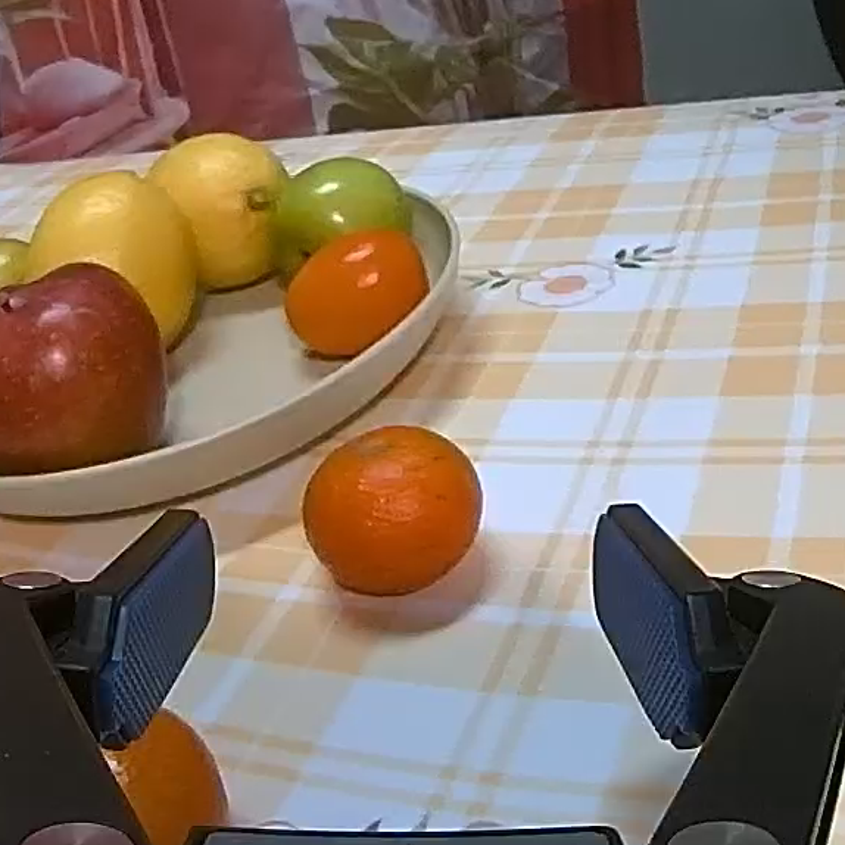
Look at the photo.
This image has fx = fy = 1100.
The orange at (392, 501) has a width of 3.7 centimetres.
